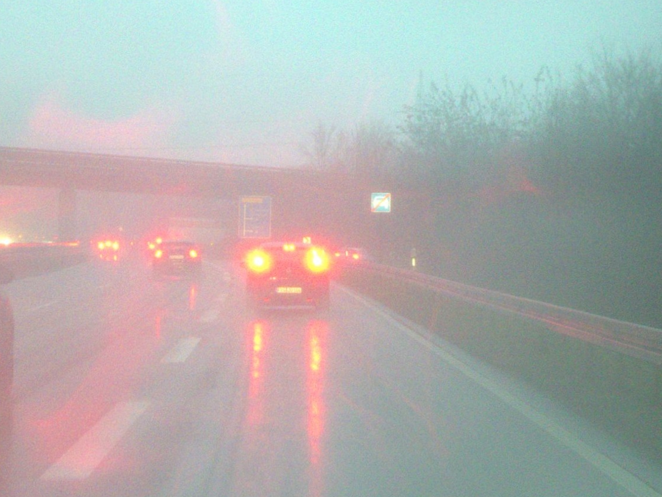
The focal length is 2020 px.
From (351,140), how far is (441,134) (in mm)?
2832

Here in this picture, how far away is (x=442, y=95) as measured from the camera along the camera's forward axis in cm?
6365

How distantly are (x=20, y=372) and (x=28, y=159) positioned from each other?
164 ft

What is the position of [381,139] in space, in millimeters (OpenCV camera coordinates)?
(1592, -3426, 63743)

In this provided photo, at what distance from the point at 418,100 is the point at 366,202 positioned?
3.59 m

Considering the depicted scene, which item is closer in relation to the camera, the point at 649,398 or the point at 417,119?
the point at 649,398

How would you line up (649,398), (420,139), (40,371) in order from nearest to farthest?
(40,371) → (649,398) → (420,139)

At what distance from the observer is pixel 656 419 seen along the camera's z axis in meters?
16.4

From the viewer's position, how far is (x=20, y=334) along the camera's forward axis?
1476 cm

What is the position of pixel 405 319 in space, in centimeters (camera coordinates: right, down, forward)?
(237, 221, 6382)

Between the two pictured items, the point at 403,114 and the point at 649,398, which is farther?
the point at 403,114

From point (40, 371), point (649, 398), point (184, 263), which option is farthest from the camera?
point (184, 263)

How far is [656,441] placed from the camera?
48.8ft

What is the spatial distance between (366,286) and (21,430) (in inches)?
1939

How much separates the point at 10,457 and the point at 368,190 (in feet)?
162

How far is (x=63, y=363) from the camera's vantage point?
1476 centimetres

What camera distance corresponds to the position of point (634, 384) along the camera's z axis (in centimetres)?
1964

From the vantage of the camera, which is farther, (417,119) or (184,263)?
(184,263)

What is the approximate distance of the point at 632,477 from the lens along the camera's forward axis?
41.2 feet

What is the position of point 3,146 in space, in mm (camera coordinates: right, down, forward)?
(-10360, -3192, 63868)

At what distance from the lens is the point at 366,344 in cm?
6368

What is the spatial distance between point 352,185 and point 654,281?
1551 cm

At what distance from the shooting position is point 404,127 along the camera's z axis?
6365 centimetres
